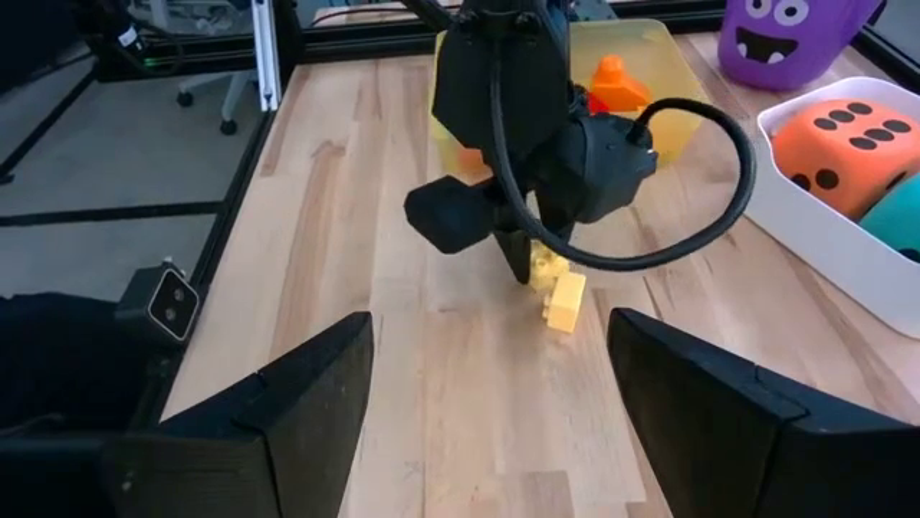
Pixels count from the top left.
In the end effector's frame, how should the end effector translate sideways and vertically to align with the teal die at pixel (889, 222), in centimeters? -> Move 28.7 centimeters to the right and 3.5 centimeters down.
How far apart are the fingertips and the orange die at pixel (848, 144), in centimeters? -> It measures 37.1 centimeters.
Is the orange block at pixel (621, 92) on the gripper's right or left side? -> For the orange block at pixel (621, 92), it's right.
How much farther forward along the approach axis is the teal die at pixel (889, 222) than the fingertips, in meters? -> Approximately 0.212 meters.
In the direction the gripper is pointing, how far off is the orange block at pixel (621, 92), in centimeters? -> About 40.6 centimeters, forward only.
